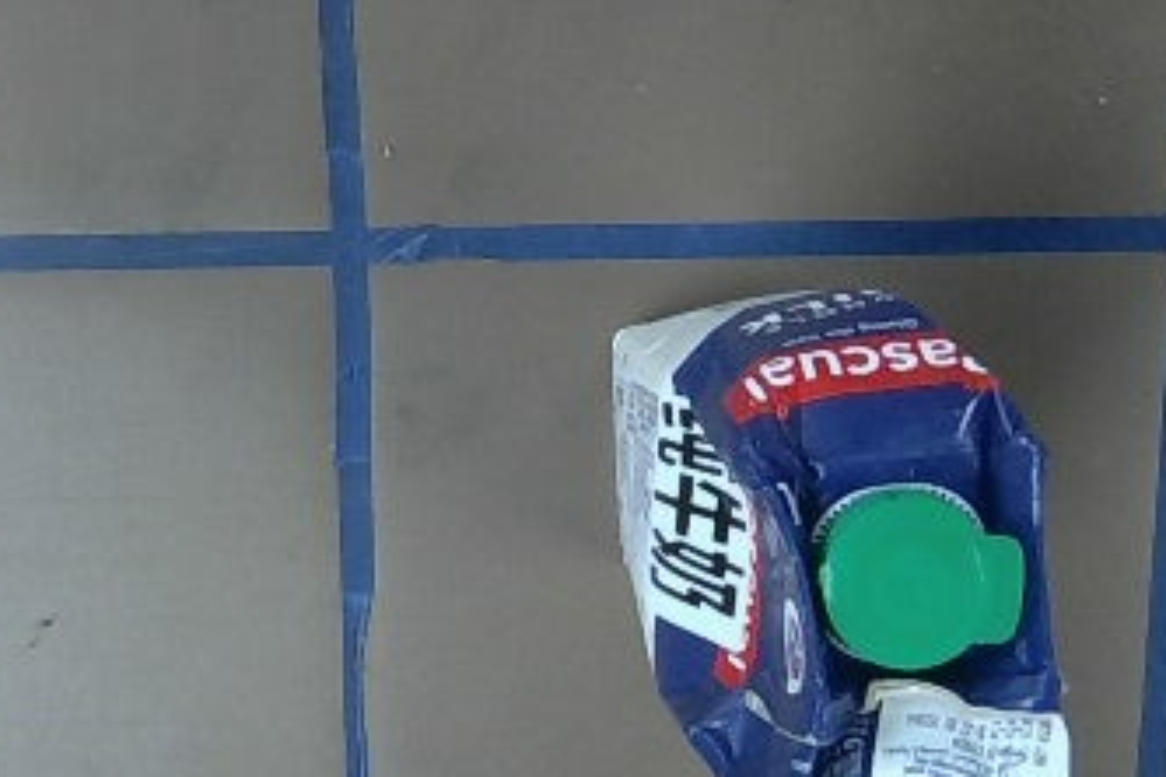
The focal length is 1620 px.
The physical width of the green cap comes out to 3 cm.
